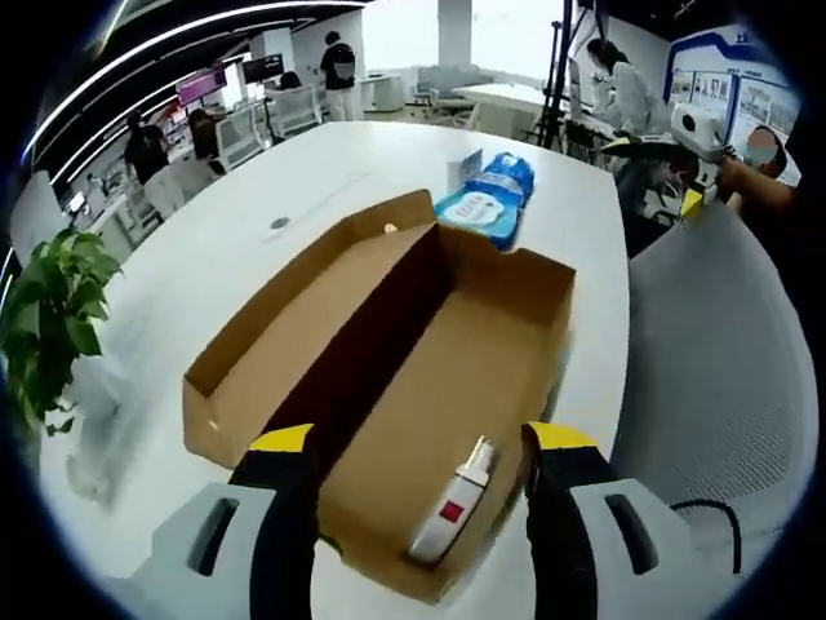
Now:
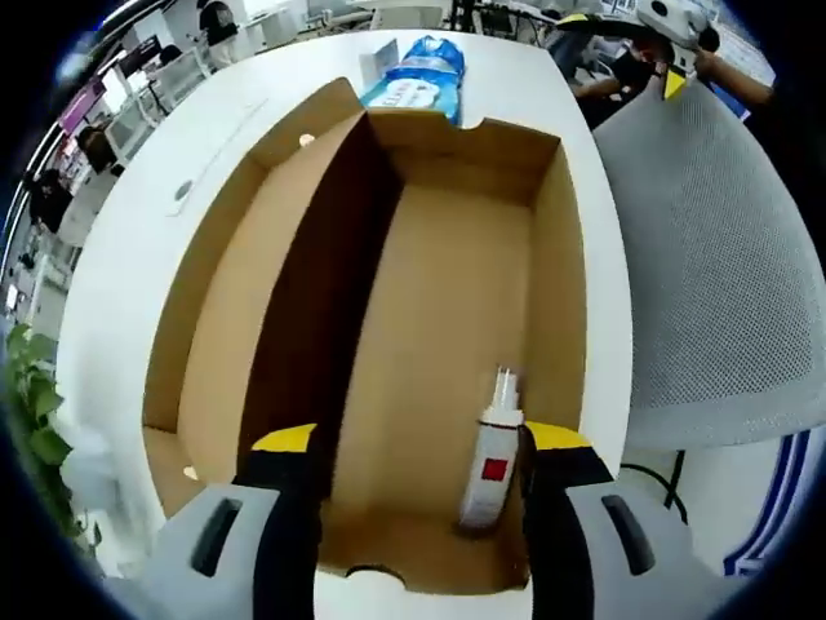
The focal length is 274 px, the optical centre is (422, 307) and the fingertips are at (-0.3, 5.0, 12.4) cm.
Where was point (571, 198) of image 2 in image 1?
[567, 326]
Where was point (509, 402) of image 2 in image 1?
[481, 464]
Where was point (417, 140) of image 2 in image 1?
[469, 253]
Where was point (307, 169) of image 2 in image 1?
[385, 256]
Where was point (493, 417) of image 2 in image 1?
[465, 472]
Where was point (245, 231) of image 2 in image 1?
[323, 282]
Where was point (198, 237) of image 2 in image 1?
[283, 272]
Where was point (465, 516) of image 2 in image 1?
[415, 544]
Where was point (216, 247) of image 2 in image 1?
[296, 285]
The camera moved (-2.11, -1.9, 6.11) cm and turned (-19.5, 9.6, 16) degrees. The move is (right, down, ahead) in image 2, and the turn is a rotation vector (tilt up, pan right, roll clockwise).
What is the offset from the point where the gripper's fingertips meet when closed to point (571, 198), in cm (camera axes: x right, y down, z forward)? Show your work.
Same point in image 1: (567, 326)
Lens distortion: too large to triangulate
Depth ≈ 14.1 cm
Right of the camera ≈ 9.2 cm
Down from the camera ≈ -6.7 cm
From the fingertips = (right, down, depth) - fingertips = (9.2, -6.7, 14.1) - (-0.3, 5.0, 12.4) = (9.5, -11.7, 1.7) cm
Between the fingers? no
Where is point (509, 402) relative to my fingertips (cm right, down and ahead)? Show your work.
Same point in image 1: (481, 464)
Lens distortion: too large to triangulate
Depth ≈ 16.4 cm
Right of the camera ≈ 5.6 cm
Down from the camera ≈ 6.2 cm
From the fingertips = (right, down, depth) - fingertips = (5.6, 6.2, 16.4) - (-0.3, 5.0, 12.4) = (5.9, 1.2, 4.0) cm
Between the fingers? no
